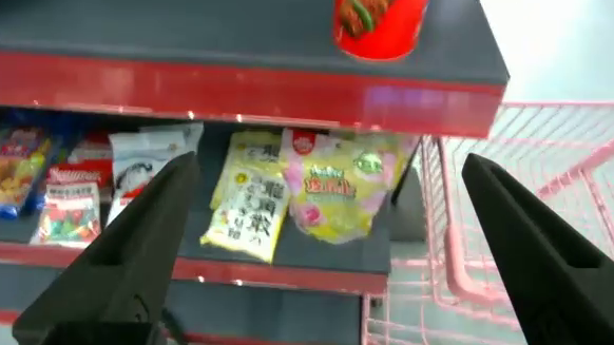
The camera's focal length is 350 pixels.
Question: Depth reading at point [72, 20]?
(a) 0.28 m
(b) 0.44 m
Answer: a

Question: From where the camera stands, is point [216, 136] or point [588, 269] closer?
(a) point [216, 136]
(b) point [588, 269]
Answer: b

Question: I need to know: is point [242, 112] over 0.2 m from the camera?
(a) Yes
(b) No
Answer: a

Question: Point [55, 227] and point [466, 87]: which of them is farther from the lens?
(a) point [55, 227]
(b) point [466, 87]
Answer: a

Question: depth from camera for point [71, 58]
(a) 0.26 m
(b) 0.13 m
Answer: a

